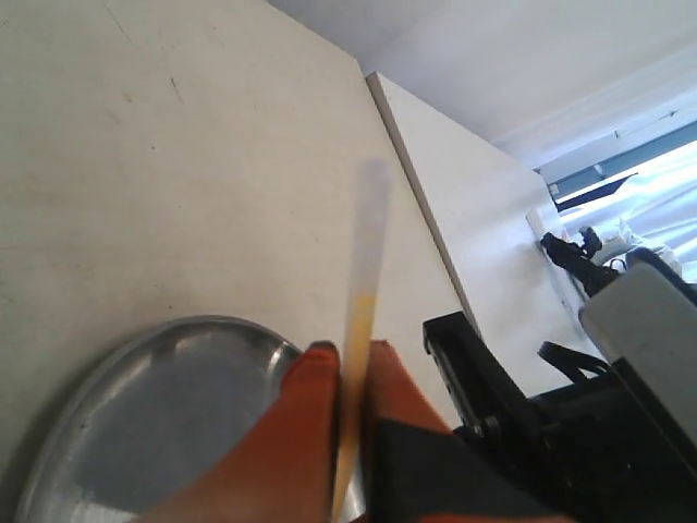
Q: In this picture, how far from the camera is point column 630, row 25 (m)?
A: 0.73 metres
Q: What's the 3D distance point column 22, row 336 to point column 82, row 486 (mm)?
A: 58 millimetres
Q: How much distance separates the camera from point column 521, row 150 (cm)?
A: 99 centimetres
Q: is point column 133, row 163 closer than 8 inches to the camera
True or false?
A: false
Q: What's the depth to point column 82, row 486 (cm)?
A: 19 centimetres
